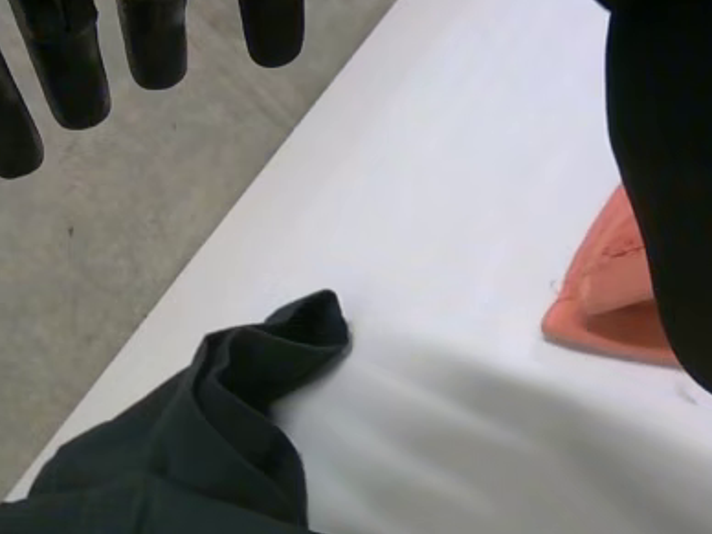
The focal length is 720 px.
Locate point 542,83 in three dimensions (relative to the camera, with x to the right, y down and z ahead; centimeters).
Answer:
(9.4, -9.2, 38.5)

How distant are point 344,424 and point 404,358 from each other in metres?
0.038

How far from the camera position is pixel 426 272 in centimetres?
34.2

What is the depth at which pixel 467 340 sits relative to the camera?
28.9cm

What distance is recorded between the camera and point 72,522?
0.341 meters

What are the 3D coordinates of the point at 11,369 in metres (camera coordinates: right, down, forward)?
(-0.301, 0.089, 0.601)

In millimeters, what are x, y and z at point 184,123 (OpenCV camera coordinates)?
(-155, -128, 651)

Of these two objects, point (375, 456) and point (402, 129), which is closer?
point (375, 456)

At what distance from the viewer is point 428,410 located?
275 mm

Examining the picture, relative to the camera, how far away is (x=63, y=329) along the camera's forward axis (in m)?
0.619

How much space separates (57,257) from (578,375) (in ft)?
1.639

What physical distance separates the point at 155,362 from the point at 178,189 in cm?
18.2

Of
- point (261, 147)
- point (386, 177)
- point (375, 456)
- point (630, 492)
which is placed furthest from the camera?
point (261, 147)

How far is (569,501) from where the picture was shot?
0.209 m

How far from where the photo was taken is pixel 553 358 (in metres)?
0.252

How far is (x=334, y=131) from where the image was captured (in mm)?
590

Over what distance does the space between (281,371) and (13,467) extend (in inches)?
16.44

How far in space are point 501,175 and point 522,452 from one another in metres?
0.159

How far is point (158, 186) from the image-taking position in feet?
2.120

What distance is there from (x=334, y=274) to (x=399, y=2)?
407 mm

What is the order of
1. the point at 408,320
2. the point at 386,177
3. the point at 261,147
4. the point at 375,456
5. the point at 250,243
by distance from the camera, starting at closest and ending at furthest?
the point at 375,456 < the point at 408,320 < the point at 386,177 < the point at 250,243 < the point at 261,147

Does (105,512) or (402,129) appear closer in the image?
(105,512)

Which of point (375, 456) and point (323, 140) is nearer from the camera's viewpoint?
point (375, 456)
